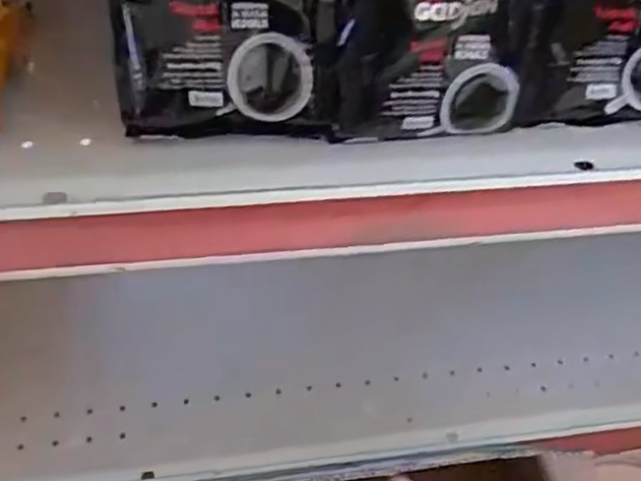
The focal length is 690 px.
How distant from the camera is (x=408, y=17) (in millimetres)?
295

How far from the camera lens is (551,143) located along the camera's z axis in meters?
0.571

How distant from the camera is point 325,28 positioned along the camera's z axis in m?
0.306

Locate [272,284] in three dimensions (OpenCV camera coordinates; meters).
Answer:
(-0.040, 0.039, 0.584)

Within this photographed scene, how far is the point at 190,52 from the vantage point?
29.9 cm

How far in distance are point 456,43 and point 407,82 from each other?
0.086ft

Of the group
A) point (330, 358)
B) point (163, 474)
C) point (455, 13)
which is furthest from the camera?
point (330, 358)

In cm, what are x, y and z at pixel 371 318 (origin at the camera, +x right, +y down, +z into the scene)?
(4.4, 6.9, 58.5)

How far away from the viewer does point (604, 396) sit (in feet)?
1.915

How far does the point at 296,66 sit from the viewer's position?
1.017 ft

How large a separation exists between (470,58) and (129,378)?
372 millimetres

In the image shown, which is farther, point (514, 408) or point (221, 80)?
point (514, 408)

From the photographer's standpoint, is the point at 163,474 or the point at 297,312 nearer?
the point at 163,474

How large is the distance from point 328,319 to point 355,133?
0.283 m

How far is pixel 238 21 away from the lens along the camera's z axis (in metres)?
0.300

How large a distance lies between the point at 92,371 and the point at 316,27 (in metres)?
0.357

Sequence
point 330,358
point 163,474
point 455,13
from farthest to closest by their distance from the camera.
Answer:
point 330,358
point 163,474
point 455,13

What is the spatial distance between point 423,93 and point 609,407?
15.53 inches

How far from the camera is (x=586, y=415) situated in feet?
1.896

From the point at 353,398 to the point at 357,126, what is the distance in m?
0.303

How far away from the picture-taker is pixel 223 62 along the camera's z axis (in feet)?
0.992

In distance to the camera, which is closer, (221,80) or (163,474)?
(221,80)

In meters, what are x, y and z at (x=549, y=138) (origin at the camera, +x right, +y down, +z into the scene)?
(0.185, -0.079, 0.572)
